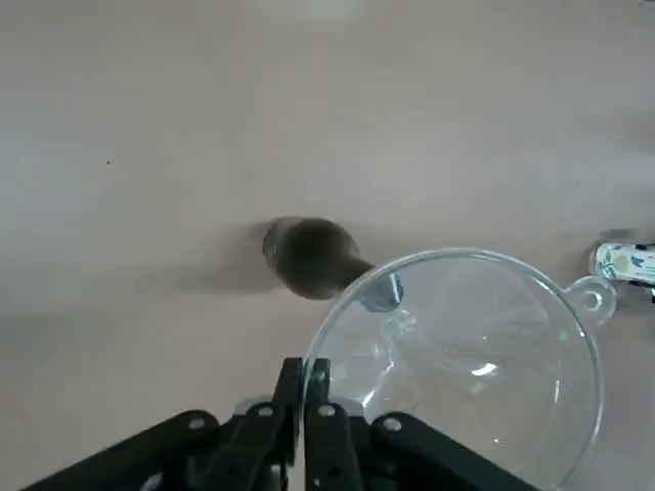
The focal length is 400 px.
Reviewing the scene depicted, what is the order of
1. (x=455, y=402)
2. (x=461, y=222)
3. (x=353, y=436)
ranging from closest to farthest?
1. (x=353, y=436)
2. (x=455, y=402)
3. (x=461, y=222)

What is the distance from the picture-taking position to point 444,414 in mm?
178

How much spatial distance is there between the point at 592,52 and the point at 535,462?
0.681 metres

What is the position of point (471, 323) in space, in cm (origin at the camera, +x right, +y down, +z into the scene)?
(6.3, 3.2, 17.6)

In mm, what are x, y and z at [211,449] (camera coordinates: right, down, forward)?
(-25, 43, 85)

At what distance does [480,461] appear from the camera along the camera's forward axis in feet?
0.290

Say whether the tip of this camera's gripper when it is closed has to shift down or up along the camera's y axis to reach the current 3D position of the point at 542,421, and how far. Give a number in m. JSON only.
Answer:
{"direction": "down", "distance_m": 0.030}

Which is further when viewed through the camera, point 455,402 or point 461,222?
point 461,222

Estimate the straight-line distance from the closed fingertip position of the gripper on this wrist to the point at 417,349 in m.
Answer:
0.049

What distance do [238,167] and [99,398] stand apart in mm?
333

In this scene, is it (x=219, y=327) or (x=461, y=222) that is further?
(x=461, y=222)

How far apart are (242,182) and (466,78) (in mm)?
355

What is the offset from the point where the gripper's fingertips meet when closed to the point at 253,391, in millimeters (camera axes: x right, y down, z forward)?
(-94, 138, 376)

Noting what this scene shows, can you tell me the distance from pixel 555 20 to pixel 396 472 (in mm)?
724

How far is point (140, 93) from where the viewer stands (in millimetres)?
465

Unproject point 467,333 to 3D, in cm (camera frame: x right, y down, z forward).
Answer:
(6.1, 3.7, 17.7)

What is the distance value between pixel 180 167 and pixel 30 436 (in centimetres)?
36.6

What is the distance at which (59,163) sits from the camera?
17.71 inches

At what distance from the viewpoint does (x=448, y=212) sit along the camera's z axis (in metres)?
0.583

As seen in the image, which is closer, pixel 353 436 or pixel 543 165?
pixel 353 436

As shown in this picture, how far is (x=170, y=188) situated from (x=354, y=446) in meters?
0.454

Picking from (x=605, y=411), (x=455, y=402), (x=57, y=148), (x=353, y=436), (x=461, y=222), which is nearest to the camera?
(x=353, y=436)

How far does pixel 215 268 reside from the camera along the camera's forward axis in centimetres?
50.5

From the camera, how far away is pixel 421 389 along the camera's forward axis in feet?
0.571

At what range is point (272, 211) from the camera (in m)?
0.517

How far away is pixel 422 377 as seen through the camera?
0.174 metres

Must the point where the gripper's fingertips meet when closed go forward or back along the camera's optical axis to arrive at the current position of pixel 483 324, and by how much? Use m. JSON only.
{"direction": "forward", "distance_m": 0.021}
